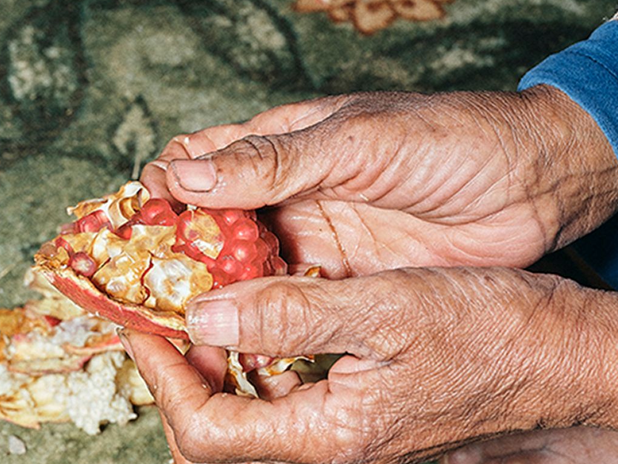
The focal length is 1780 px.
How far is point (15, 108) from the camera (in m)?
0.715
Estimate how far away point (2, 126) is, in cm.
70.7
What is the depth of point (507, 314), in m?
0.512
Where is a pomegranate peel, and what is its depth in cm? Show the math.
Position in the image: (154, 257)
Edges: (36, 265), (278, 249)
Span in the image = √((278 - 36)² + (265 - 249)²) = 243 px
Actual span ≈ 7.5 cm
Depth = focal length × actual span / span in the image = 1780 × 7.5 / 243 = 54.9 cm
